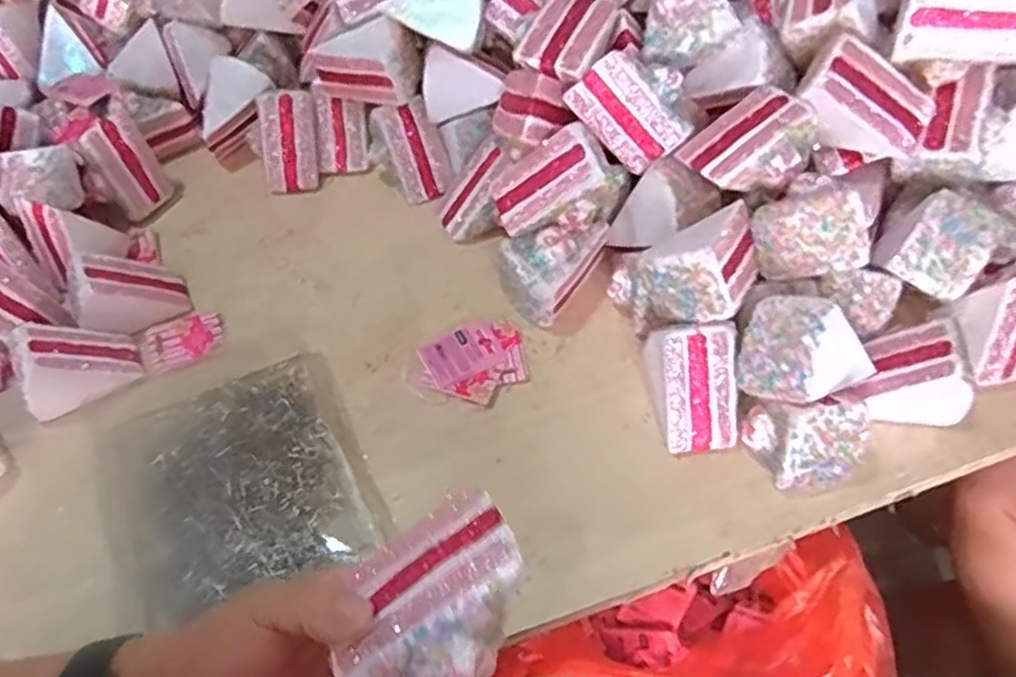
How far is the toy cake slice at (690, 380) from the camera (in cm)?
52.2
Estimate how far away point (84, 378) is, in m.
0.551
